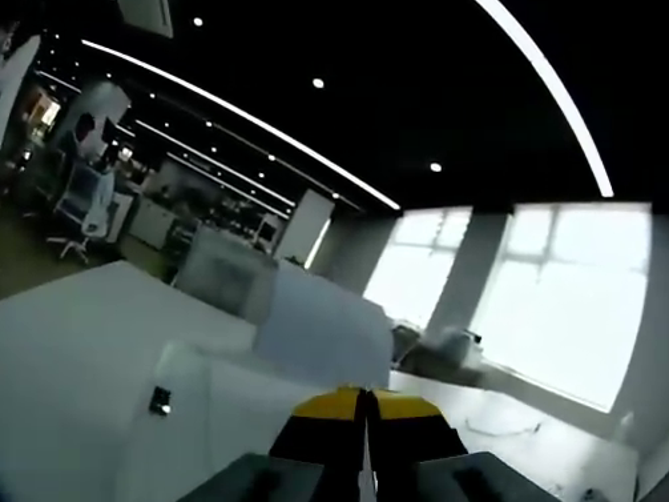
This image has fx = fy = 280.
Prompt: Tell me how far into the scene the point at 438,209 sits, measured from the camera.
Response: about 416.4 centimetres

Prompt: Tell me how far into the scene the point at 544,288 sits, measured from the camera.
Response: about 210.0 centimetres

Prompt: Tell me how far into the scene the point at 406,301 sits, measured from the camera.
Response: about 389.8 centimetres

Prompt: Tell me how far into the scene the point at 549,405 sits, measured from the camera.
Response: about 151.9 centimetres

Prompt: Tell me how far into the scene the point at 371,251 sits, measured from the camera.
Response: about 542.1 centimetres

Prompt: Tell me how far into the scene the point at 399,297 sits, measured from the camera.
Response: about 407.5 centimetres

